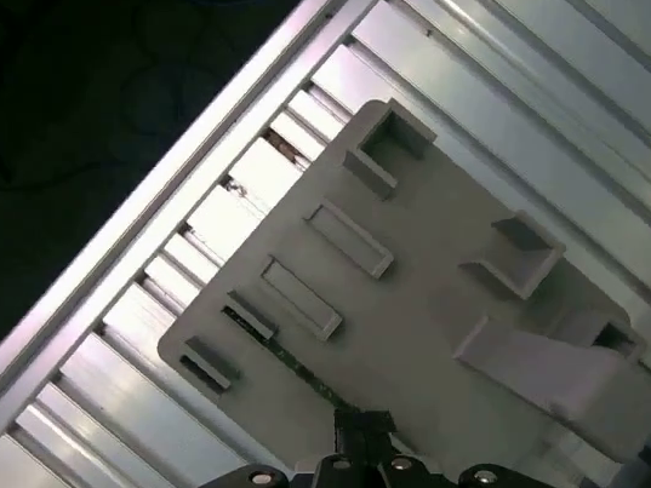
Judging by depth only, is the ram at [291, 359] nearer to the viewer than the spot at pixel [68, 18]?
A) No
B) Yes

B

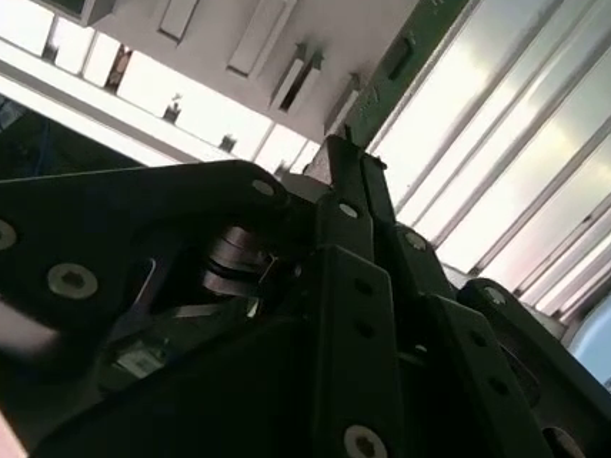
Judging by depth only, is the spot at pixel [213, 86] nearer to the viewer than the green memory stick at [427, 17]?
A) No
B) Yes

A

